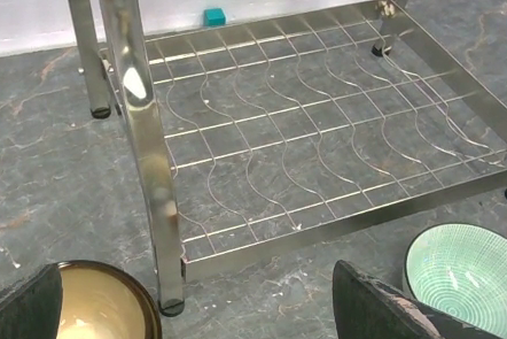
1. Is the brown bowl seen at (110, 334) or the pale green bowl seen at (472, 275) nearer my end effector?
brown bowl
